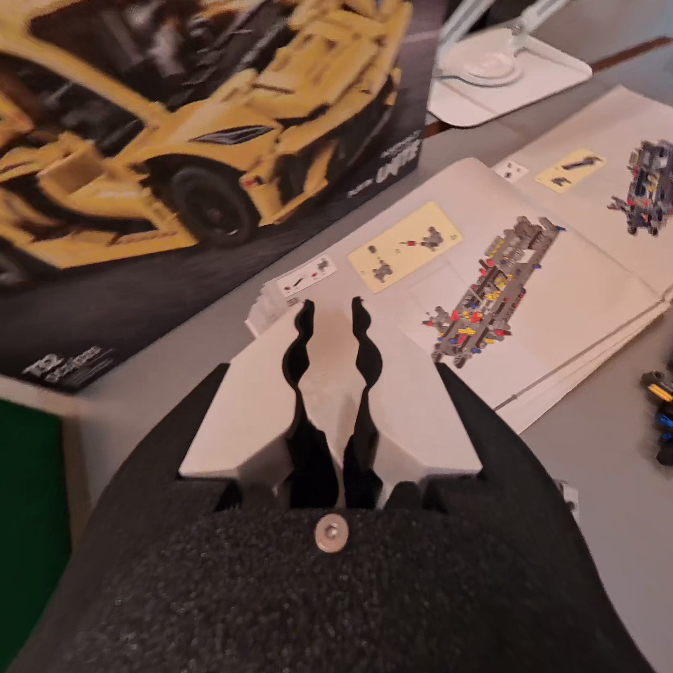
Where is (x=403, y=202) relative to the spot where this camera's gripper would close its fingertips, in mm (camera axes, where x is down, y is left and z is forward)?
(-106, -60, 101)

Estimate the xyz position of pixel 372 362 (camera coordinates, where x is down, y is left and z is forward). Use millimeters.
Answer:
(9, -13, 101)

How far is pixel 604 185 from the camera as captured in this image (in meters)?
0.28

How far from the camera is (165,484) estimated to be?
2.39 inches

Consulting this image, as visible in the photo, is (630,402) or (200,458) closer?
(200,458)

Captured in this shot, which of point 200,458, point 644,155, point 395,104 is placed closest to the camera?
point 200,458

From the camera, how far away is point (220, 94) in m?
0.15

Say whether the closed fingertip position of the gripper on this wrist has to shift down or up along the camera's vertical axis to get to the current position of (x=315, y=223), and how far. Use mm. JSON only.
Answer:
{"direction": "up", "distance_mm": 90}

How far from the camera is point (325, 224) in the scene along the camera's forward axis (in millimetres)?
270

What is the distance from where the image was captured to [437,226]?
0.808 feet

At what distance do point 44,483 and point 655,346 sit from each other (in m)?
0.43

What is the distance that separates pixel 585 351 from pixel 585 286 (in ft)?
0.18

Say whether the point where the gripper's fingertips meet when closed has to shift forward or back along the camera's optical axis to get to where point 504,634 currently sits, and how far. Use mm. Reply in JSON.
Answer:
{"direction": "back", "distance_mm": 113}

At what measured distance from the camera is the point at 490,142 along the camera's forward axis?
0.32 metres

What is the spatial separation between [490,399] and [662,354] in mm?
136

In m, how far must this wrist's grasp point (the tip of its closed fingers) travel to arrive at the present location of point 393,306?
0.09

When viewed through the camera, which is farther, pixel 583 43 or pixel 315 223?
pixel 583 43

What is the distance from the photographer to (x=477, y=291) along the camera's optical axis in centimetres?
23.0

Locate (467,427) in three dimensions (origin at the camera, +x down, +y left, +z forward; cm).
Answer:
(2.4, -3.4, 7.4)

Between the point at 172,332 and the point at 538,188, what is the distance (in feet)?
1.21

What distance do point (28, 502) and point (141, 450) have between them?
0.554ft

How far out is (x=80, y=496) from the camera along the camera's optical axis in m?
0.19

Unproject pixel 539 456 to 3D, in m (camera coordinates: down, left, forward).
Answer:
(0.079, -0.132, 0.184)

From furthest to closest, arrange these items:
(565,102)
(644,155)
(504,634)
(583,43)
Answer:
(583,43) → (565,102) → (644,155) → (504,634)

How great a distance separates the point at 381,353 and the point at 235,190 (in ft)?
0.52

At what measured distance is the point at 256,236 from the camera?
0.23 m

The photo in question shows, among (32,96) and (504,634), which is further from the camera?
(32,96)
